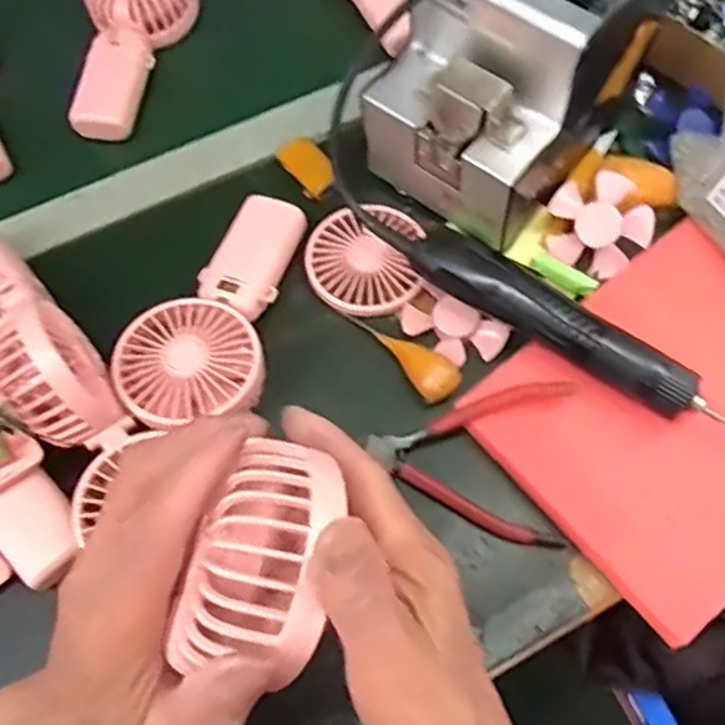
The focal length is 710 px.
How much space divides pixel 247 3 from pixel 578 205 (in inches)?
21.60

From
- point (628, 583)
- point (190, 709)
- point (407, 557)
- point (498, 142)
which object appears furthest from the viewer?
point (498, 142)

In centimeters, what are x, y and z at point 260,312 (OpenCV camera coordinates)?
(-6.8, -3.3, 49.2)

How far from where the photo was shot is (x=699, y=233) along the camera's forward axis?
18.90 inches

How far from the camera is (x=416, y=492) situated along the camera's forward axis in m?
0.440

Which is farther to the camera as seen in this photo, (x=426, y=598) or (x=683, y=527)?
(x=683, y=527)

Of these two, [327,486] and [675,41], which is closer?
[327,486]

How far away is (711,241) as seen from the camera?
1.555 feet

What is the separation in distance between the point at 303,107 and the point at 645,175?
26.6 cm

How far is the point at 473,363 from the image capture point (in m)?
0.484

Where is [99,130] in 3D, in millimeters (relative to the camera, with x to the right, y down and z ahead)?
(-202, -179, 581)

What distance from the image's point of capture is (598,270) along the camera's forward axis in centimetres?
49.2

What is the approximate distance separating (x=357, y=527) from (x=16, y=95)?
52.3 centimetres

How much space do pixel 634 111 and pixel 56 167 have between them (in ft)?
1.493

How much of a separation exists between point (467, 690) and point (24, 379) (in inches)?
11.88

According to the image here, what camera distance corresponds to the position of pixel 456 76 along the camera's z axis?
446 mm

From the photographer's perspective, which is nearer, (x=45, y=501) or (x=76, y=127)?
(x=45, y=501)

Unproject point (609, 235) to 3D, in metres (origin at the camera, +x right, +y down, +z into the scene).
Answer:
(0.176, -0.090, 0.494)

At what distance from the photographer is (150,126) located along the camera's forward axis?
23.57 inches

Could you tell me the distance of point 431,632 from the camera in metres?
0.240

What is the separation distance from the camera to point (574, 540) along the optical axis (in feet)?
1.399

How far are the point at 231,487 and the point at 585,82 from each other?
364 millimetres

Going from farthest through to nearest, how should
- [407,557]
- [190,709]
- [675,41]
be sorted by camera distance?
[675,41], [407,557], [190,709]
